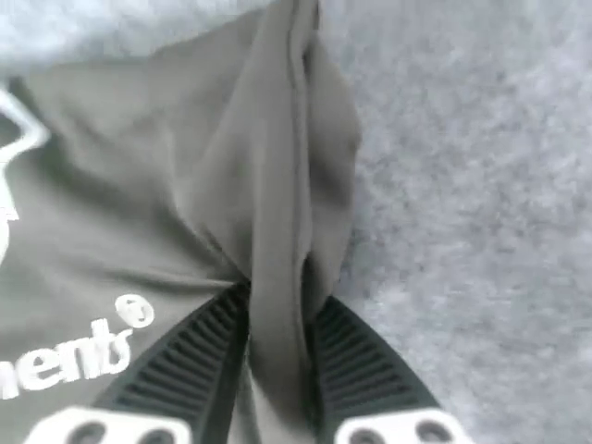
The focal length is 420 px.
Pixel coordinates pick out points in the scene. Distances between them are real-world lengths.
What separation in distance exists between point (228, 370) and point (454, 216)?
0.077 m

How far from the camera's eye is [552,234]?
0.392 ft

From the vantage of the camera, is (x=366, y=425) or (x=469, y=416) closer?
(x=366, y=425)

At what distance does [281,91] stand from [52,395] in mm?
123

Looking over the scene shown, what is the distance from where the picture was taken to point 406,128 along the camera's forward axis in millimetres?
121

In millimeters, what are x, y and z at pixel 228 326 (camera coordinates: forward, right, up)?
(107, -20, -27)

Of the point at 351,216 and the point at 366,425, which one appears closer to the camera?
the point at 366,425

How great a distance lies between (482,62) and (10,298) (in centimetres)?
16.1

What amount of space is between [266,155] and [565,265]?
0.300 ft

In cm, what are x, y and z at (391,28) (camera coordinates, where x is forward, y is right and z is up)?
(11.6, 2.4, 5.4)

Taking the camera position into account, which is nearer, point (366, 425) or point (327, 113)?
point (366, 425)

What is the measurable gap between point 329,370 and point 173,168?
7.7 cm

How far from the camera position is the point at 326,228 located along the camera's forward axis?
121mm

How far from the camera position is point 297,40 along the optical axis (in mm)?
116

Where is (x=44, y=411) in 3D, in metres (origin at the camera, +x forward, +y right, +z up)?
(0.138, -0.086, -0.062)

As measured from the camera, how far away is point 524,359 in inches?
5.05

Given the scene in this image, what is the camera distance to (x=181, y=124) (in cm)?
12.8

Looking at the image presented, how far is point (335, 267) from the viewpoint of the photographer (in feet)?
0.397

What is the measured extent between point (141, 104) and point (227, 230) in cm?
4.7

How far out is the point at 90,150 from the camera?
0.132 m

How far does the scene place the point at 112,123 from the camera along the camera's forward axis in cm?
13.0
